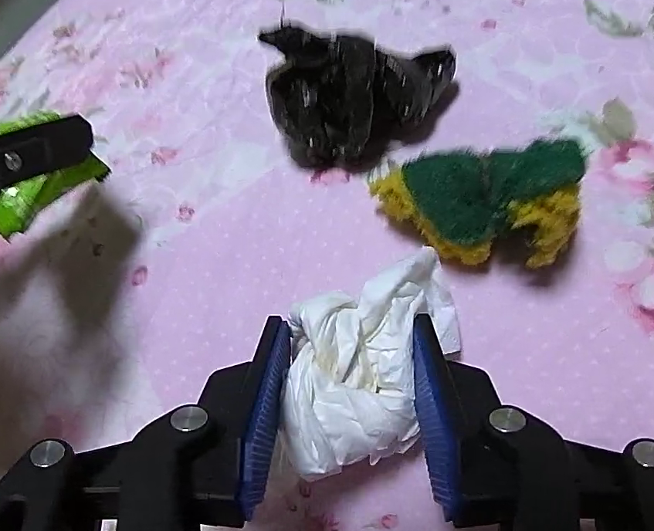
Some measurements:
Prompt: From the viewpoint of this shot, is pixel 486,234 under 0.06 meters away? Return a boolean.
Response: False

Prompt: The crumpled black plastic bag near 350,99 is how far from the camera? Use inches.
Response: Estimated at 6.4 inches.

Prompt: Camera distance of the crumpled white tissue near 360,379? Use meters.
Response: Roughly 0.116 meters from the viewpoint.

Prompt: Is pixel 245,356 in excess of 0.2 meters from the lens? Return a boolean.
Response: False

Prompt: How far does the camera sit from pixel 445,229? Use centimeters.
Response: 14.1 centimeters or so.

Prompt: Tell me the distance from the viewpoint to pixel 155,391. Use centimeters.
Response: Its depth is about 15.3 centimeters.

